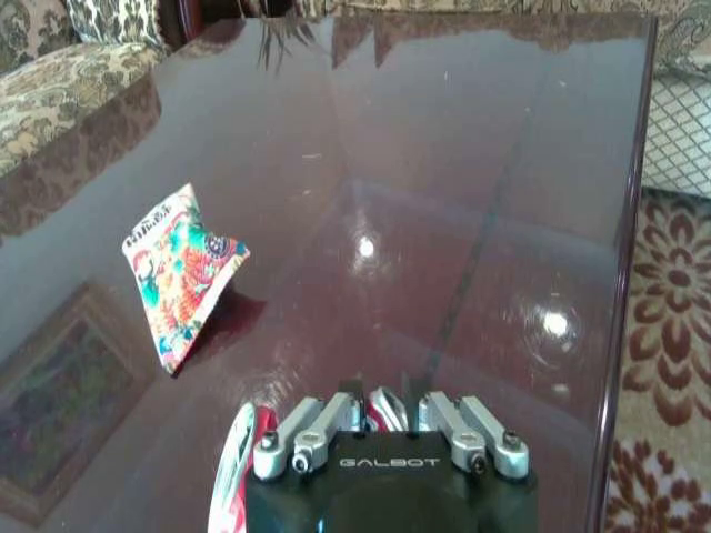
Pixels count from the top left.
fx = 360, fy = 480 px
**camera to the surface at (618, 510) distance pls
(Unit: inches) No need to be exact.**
approximately 24 inches

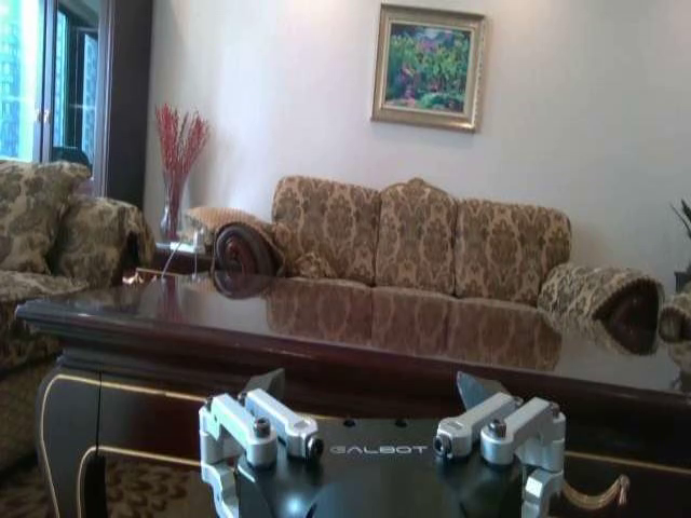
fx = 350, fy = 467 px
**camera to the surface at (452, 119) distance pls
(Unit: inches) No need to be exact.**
approximately 105 inches

